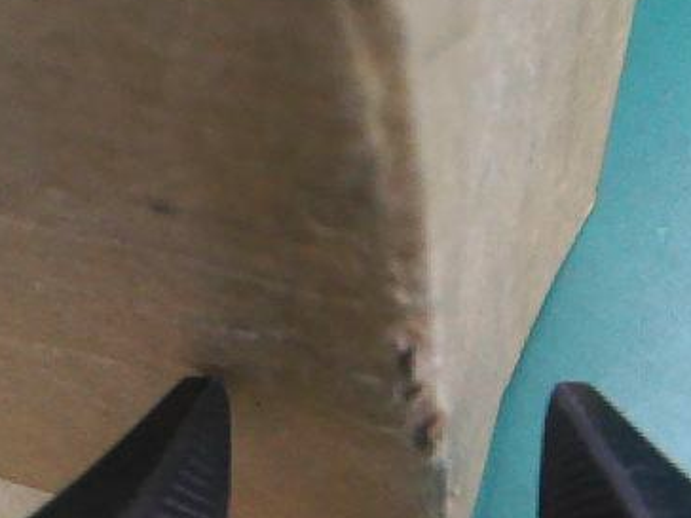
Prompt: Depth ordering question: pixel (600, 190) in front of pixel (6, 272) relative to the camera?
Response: nope

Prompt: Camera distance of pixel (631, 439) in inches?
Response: 4.0 inches

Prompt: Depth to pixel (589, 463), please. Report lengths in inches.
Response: 3.9 inches

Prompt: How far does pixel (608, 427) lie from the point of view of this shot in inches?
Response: 4.1 inches

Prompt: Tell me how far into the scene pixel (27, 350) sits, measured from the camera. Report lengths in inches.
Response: 5.7 inches

